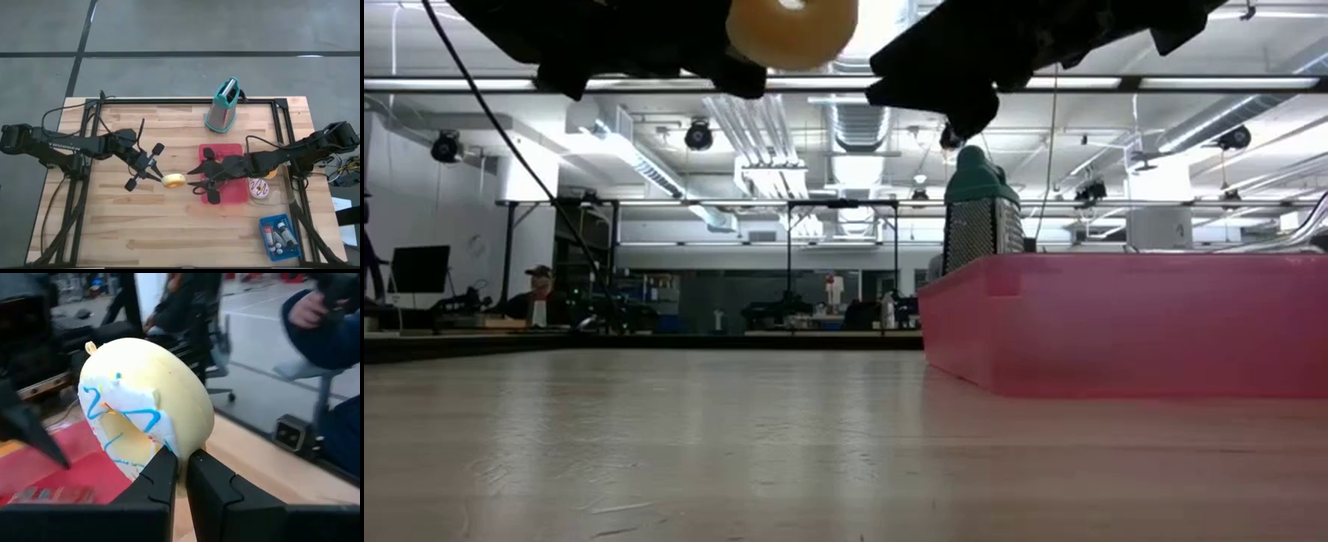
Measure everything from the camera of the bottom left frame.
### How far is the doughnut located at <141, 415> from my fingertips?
3.0 centimeters

